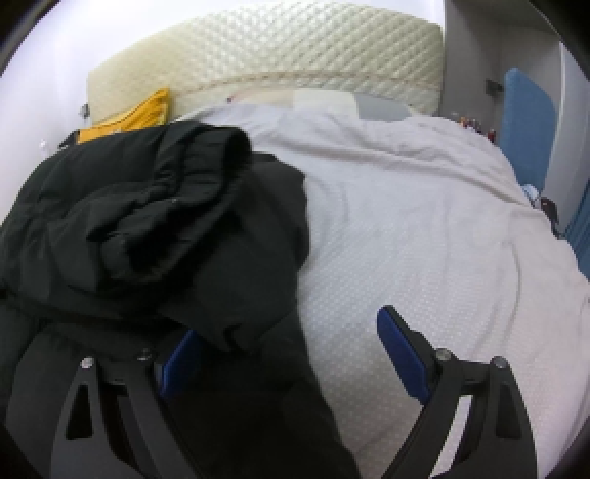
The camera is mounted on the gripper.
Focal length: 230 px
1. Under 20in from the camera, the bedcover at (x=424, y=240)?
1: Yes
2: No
1
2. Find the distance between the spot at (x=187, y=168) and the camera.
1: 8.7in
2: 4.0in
2
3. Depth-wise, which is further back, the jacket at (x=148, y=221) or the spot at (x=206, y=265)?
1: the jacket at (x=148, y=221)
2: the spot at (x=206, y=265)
2
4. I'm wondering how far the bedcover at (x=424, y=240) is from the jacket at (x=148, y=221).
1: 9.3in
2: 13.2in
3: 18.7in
1
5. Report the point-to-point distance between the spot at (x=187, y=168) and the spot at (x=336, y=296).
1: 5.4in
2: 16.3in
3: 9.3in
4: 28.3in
1
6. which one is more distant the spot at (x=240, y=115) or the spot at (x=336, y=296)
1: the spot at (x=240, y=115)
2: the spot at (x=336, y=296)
1
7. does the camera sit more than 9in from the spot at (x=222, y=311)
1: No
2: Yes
1
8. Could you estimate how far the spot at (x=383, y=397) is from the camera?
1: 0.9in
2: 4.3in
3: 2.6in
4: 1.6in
2
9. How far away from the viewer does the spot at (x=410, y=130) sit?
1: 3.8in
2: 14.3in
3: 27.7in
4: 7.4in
2
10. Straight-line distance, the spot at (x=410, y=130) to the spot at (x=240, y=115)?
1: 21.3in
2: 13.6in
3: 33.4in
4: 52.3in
2
